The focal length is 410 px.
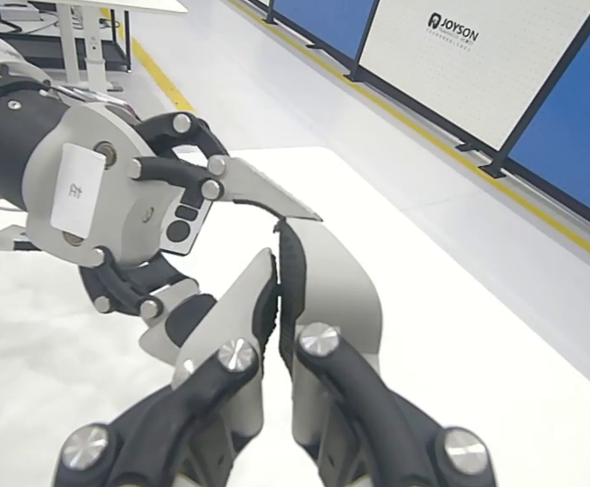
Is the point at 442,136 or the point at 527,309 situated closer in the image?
the point at 527,309

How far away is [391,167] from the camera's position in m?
2.145

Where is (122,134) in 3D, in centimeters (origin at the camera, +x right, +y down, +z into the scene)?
(-7.2, -4.6, 16.0)

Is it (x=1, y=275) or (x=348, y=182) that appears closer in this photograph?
(x=1, y=275)

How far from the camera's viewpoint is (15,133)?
0.539 ft

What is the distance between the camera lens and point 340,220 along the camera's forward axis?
1.859 ft

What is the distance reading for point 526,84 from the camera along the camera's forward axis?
2.193 metres

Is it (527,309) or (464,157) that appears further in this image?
(464,157)

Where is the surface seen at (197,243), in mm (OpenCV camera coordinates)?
(-113, 0, 451)

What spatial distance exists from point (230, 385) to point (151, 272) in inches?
4.66

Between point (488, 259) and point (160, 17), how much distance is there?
9.876ft

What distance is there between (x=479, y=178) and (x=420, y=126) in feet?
1.935

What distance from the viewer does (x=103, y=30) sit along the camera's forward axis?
225.3 centimetres

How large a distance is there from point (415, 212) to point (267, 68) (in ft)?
5.401

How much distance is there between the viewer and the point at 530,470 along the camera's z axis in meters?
0.340

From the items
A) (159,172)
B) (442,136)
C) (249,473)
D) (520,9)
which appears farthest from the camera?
(442,136)

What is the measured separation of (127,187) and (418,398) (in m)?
0.328

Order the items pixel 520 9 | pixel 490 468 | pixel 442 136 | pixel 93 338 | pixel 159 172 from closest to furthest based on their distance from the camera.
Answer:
1. pixel 490 468
2. pixel 159 172
3. pixel 93 338
4. pixel 520 9
5. pixel 442 136

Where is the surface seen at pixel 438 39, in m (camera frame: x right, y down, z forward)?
(0.919, -1.293, 2.532)

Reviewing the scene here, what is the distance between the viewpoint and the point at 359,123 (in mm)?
2481

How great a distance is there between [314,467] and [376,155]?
2074mm

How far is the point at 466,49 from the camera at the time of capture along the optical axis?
2.408m

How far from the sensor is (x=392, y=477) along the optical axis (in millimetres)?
61
